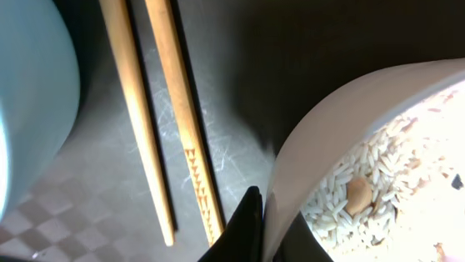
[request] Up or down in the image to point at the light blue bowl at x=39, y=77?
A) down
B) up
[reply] B
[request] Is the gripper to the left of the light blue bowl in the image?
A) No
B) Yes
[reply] A
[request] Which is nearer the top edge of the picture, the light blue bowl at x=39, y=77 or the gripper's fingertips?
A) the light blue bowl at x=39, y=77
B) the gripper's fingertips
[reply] A
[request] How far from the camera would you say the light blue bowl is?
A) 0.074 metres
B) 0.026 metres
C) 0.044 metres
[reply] A
